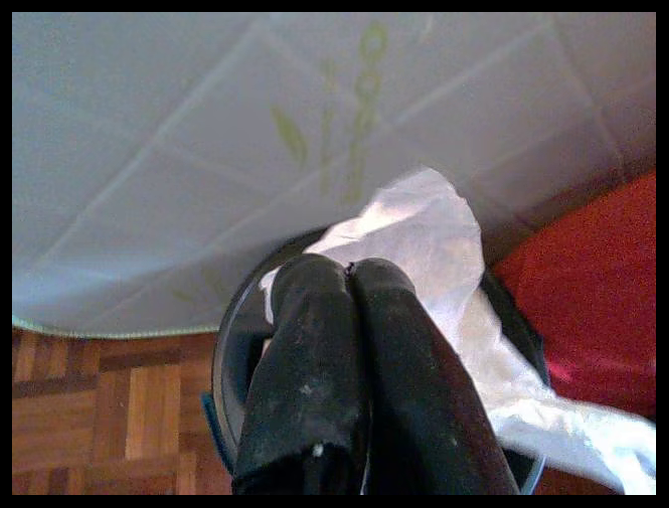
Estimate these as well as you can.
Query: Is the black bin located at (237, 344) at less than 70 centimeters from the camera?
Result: yes
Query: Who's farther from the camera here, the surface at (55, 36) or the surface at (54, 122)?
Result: the surface at (54, 122)
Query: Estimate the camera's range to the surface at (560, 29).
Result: 22.4 centimeters
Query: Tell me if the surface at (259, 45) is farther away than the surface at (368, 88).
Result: no
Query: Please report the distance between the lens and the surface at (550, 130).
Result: 30.8 centimeters
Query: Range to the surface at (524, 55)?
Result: 23.7 centimeters
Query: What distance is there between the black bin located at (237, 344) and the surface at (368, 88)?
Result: 24.0 centimeters
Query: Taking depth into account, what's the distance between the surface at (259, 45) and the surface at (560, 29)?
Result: 16.5 centimeters
